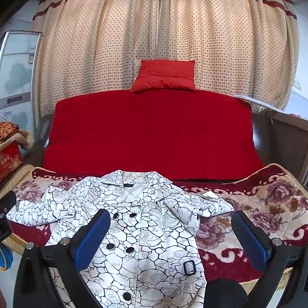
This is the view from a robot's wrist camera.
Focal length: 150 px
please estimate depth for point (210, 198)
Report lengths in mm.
529 millimetres
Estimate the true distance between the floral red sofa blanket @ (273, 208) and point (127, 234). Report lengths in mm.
640 millimetres
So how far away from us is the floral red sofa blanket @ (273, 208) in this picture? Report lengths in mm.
465 millimetres
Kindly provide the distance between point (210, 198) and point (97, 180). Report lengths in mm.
475 millimetres
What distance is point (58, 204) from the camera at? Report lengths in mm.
436 millimetres
